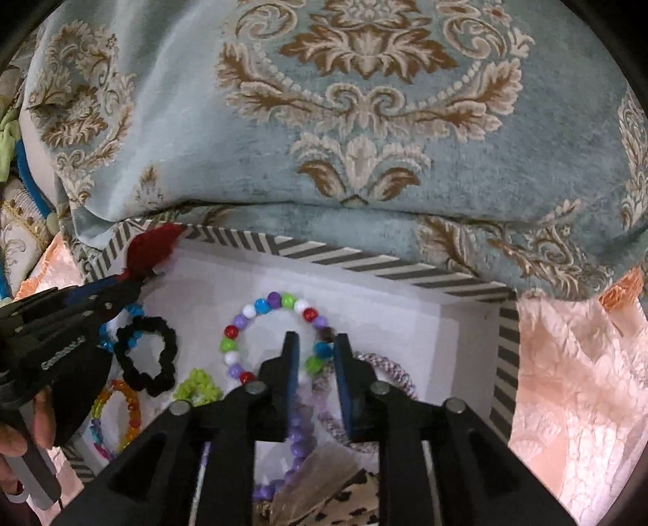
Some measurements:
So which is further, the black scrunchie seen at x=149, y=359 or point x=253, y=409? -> black scrunchie seen at x=149, y=359
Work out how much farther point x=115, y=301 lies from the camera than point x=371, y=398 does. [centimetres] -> 5.8
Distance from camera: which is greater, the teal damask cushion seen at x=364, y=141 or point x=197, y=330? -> point x=197, y=330
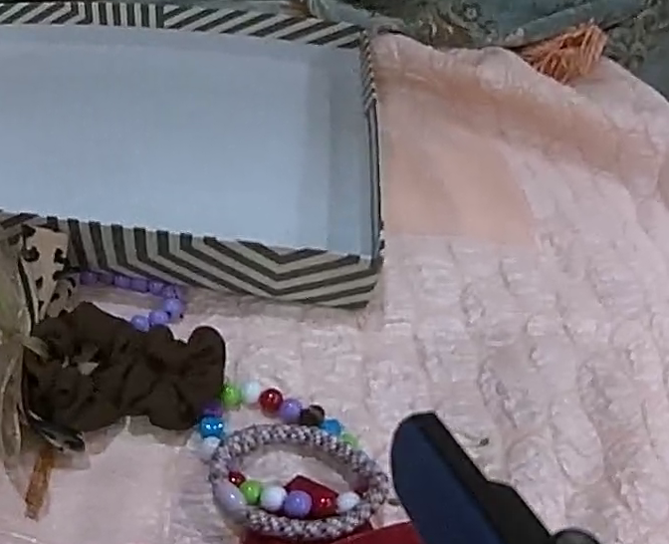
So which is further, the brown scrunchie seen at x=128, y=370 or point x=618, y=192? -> point x=618, y=192
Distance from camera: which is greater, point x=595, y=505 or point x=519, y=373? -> point x=519, y=373
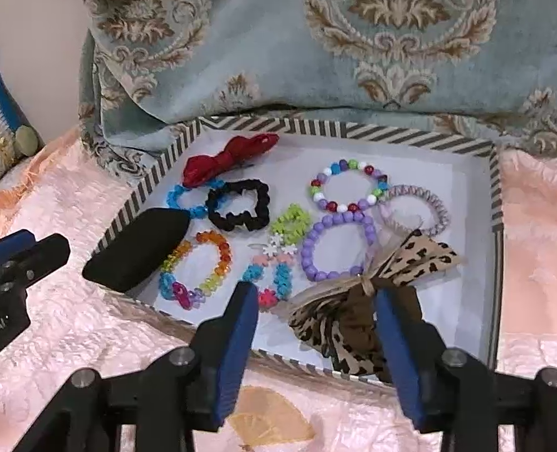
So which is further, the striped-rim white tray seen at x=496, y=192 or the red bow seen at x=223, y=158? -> red bow
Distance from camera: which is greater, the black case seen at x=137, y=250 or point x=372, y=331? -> black case seen at x=137, y=250
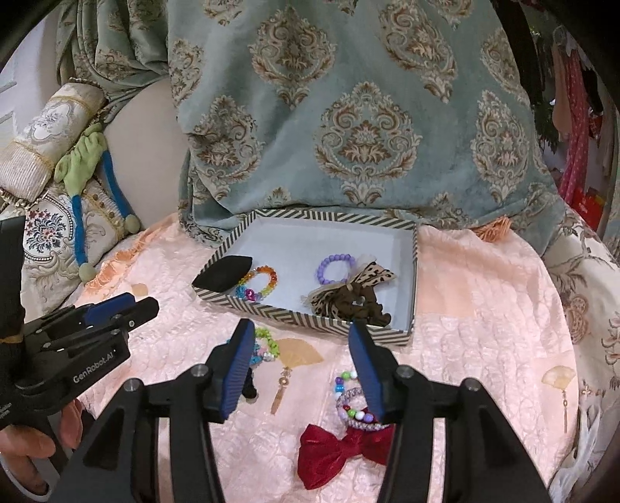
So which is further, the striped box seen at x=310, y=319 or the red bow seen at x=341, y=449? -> striped box
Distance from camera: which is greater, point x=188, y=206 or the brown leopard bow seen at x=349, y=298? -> point x=188, y=206
